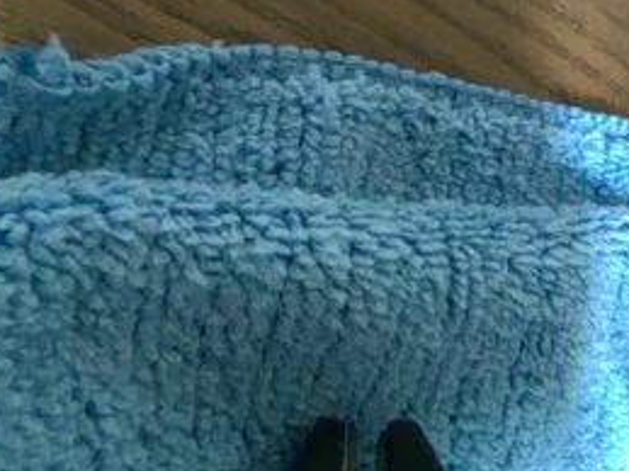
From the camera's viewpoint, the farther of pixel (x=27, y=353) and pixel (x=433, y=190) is pixel (x=433, y=190).
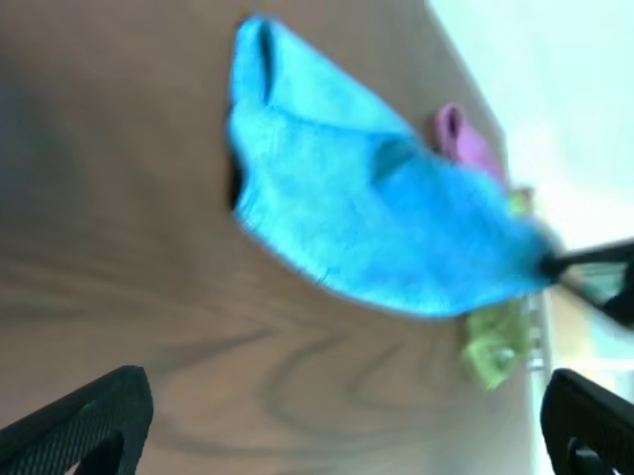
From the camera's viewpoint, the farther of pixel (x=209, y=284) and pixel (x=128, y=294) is pixel (x=209, y=284).
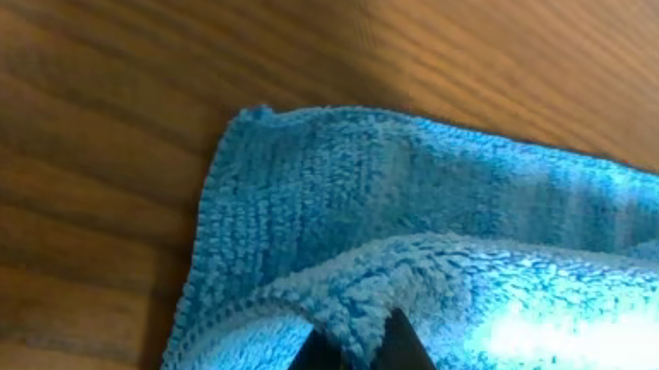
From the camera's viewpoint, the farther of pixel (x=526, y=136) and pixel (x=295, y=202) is pixel (x=526, y=136).
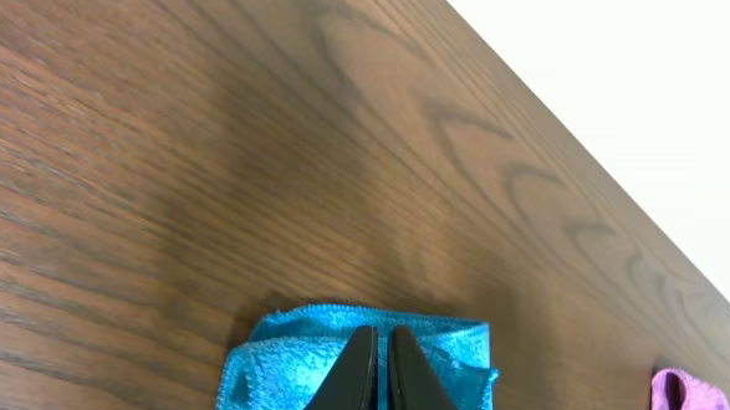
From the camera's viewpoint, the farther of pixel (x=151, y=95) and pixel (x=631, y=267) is pixel (x=631, y=267).
